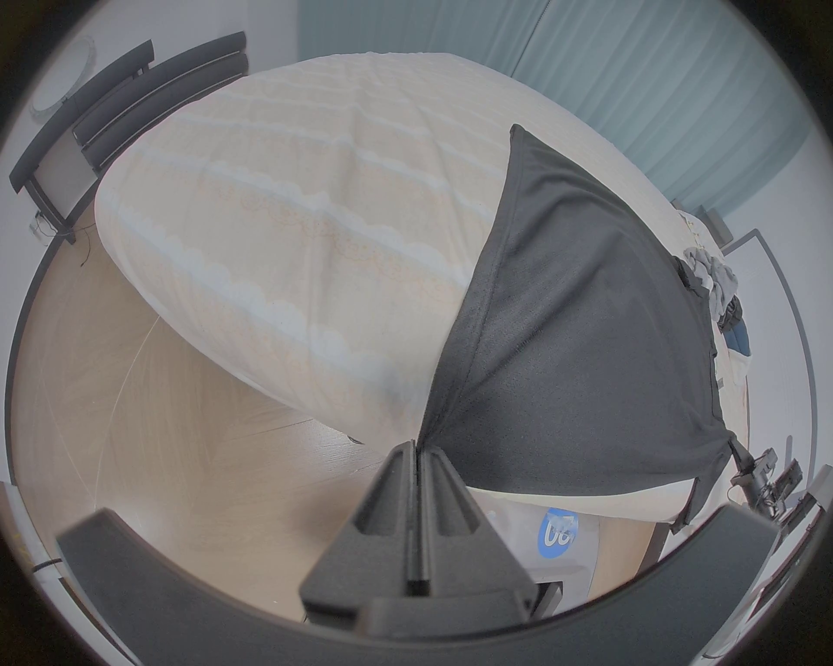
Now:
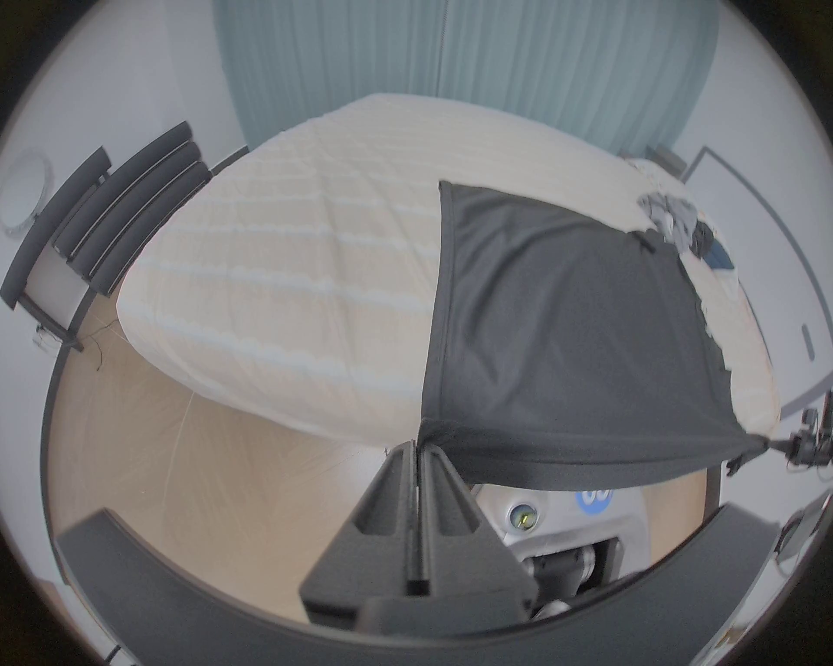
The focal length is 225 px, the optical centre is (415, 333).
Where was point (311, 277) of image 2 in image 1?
[303, 188]
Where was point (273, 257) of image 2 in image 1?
[266, 157]
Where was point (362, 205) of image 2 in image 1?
[402, 130]
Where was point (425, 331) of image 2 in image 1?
[441, 306]
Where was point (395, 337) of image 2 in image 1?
[394, 301]
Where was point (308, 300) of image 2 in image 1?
[287, 215]
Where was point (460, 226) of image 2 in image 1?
[516, 191]
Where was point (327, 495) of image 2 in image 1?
[272, 455]
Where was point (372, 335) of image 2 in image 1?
[359, 288]
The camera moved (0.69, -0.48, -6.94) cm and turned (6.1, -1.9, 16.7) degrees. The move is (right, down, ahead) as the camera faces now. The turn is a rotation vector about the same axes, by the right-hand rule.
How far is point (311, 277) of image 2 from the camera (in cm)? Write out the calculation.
Same point in image 1: (303, 188)
Lens distortion: too large to triangulate
Depth ≈ 21.4 cm
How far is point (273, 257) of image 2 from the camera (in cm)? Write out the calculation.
Same point in image 1: (266, 157)
Lens distortion: too large to triangulate
Depth ≈ 22.3 cm
